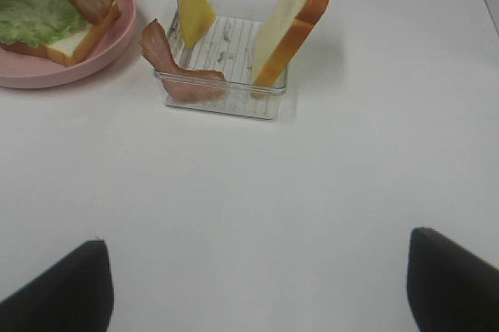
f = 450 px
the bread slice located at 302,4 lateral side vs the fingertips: right
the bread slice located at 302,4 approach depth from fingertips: 13.2 in
